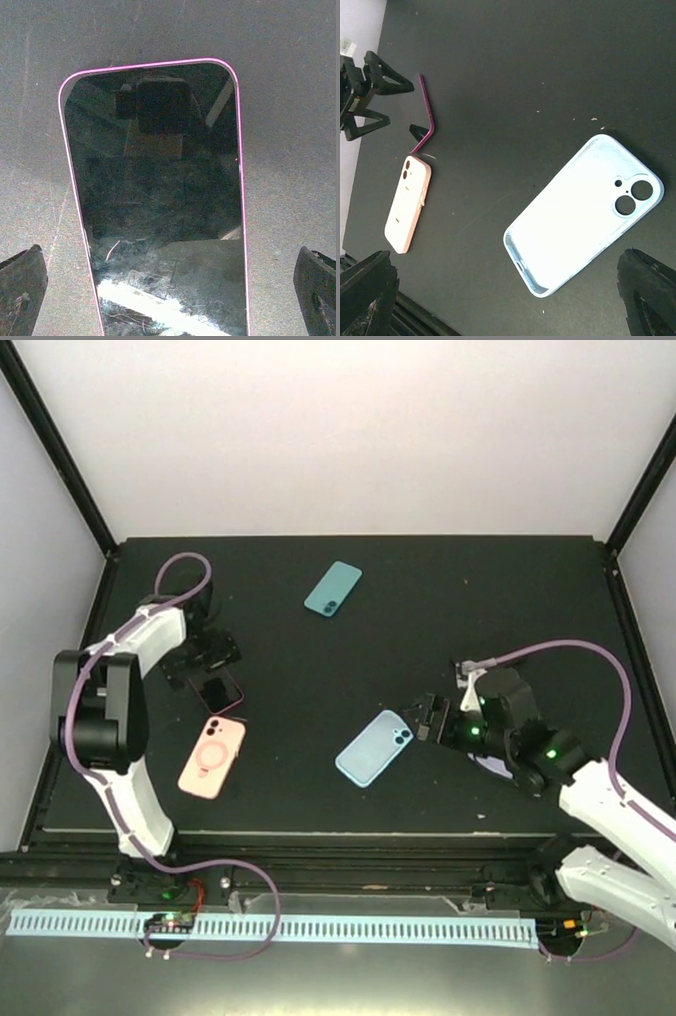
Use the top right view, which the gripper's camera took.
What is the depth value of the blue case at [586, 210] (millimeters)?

Looks like 244 mm.

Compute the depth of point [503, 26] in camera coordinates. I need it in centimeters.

It's 36.8 cm away.

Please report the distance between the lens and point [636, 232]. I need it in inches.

Around 8.5 in.

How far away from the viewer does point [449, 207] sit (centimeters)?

I'd estimate 37.9 cm.

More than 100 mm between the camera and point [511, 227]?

yes

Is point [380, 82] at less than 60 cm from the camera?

yes

